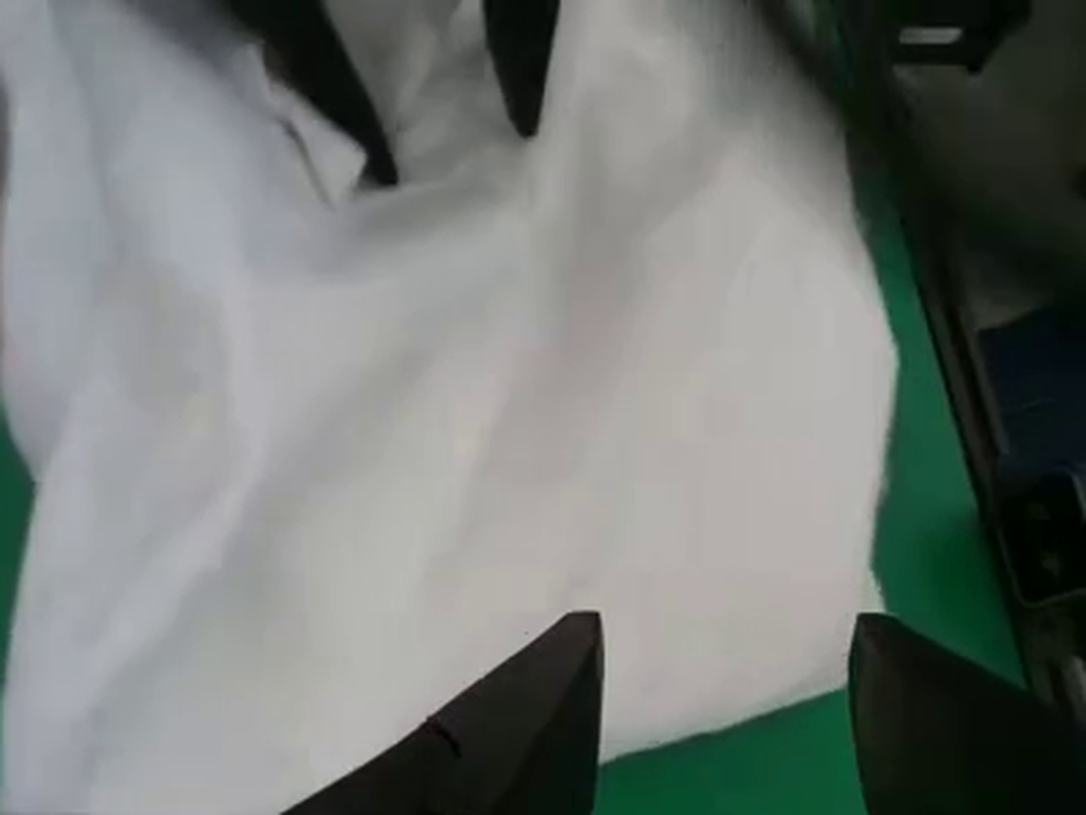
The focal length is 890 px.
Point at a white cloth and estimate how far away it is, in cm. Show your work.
Location: (460, 406)
Endpoints: (5, 411), (891, 390)
Apparent span = sqrt((891 - 5)**2 + (411 - 390)**2) = 886 px
True span ~ 22.4 cm
Depth = focal length * true span / apparent span = 890 * 22.4 / 886 = 22.5 cm
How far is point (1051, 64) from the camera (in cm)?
153.4
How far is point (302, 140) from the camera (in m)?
0.200
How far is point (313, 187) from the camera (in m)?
0.203
